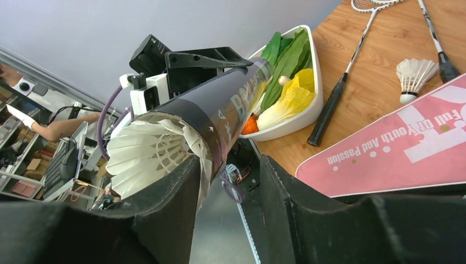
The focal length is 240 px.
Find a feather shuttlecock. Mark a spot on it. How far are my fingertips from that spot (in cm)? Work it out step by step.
Where the fingertips would meet: pixel (221, 159), depth ≈ 14.9 cm
Feather shuttlecock: pixel (416, 71), depth ≈ 44.3 cm
Forward = object depth - fingertip depth = 44.3 - 14.9 = 29.4 cm
Right of the fingertips ≈ 35.9 cm
Down from the fingertips ≈ -13.1 cm
Distance = √(forward² + right² + down²) = √(29.4² + 35.9² + (-13.1)²) = 48.2 cm
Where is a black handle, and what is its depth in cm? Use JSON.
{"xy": [324, 118], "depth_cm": 57.4}
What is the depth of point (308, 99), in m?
0.539
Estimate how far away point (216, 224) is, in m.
0.685
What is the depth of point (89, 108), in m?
0.796
